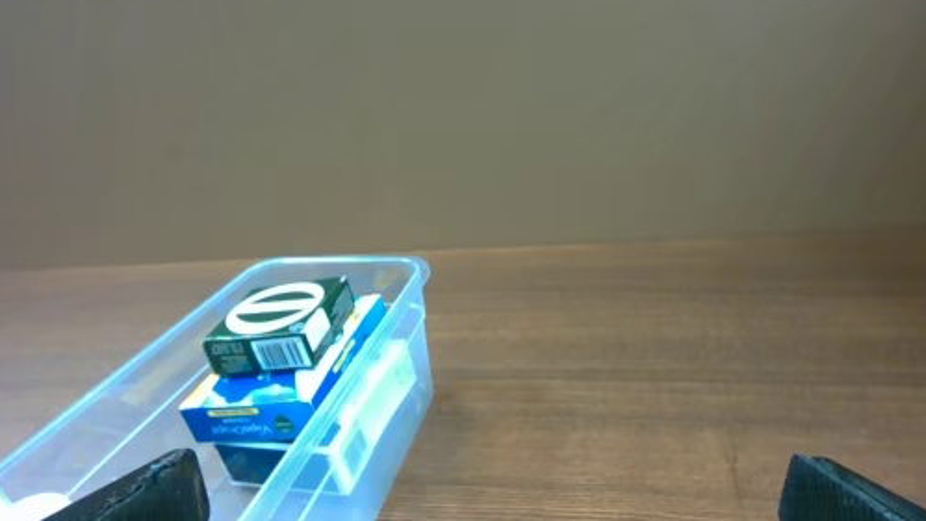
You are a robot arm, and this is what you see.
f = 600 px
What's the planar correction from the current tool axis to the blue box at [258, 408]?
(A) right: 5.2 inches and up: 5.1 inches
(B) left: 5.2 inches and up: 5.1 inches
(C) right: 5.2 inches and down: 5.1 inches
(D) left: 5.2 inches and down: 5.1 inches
D
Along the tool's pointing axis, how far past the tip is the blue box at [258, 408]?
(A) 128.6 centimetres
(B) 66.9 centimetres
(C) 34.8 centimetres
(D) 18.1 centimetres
D
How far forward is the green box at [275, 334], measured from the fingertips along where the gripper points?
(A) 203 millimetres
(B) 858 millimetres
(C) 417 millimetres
A
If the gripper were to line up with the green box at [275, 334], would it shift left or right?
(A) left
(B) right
A
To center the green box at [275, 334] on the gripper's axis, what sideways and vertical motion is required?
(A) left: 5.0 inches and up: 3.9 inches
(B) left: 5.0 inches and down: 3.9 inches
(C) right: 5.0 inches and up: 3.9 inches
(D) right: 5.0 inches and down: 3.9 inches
B
